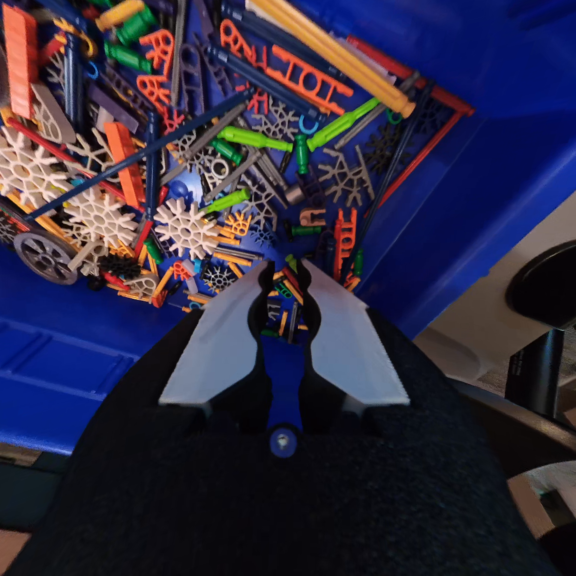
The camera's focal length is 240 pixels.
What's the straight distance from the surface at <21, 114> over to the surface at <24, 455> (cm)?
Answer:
Straight line: 67.0 centimetres.
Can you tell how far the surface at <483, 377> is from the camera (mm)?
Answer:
Somewhere near 1015 millimetres.
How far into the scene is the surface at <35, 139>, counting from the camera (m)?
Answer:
It's 0.114 metres away.
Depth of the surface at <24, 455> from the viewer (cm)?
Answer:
Roughly 47.2 centimetres from the viewpoint.
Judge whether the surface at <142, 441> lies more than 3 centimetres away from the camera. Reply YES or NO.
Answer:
YES
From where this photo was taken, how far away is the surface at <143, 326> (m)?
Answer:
The surface at <143, 326> sits about 0.169 metres away.
